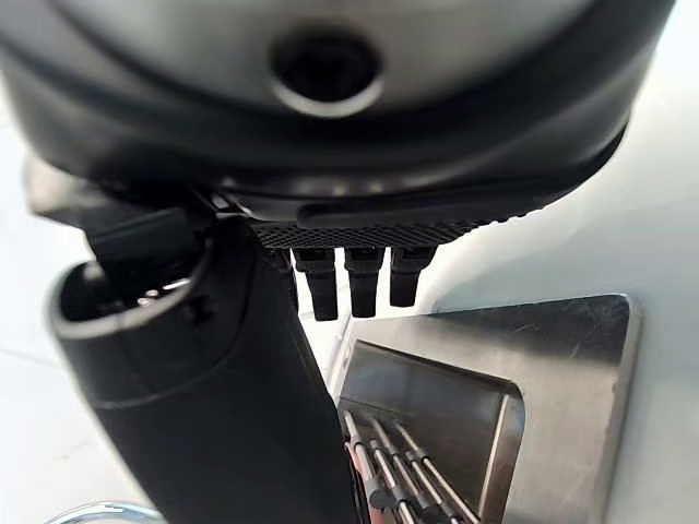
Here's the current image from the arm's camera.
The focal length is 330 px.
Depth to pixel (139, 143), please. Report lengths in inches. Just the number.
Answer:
1.8
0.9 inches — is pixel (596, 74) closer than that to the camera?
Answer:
no
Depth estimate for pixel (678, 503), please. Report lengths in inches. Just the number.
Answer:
2.2
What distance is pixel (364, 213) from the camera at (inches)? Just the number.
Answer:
2.5
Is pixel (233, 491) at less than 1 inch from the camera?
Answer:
no
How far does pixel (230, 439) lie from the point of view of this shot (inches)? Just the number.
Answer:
2.3
